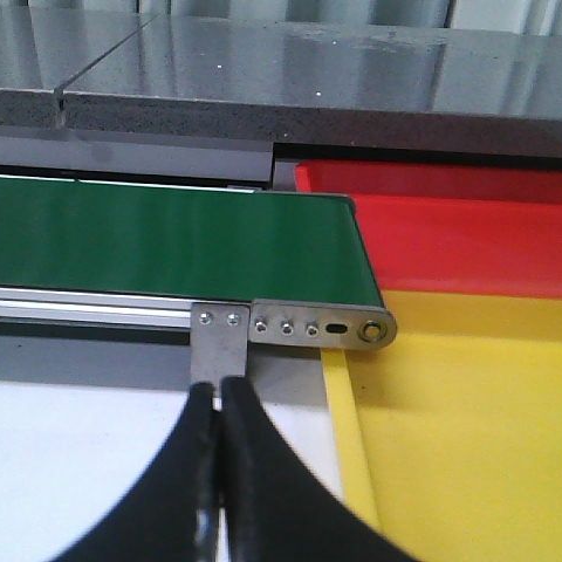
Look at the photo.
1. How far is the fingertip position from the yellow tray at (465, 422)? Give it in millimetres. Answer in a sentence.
It measures 269 mm.
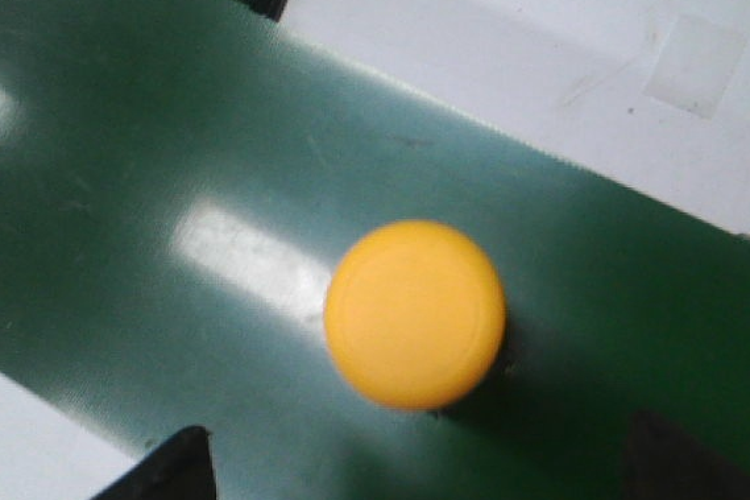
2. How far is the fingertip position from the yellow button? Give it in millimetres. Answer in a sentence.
It measures 33 mm.
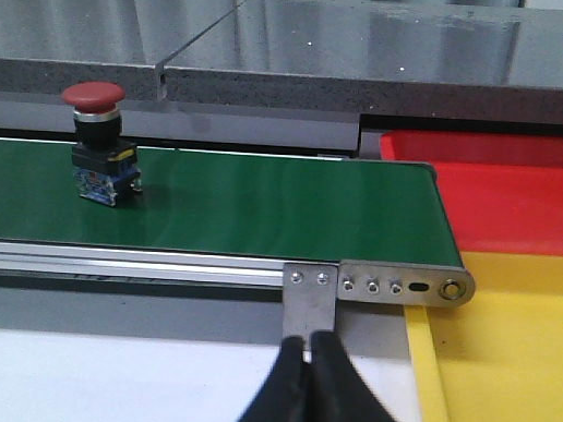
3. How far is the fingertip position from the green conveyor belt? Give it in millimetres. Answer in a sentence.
It measures 275 mm.
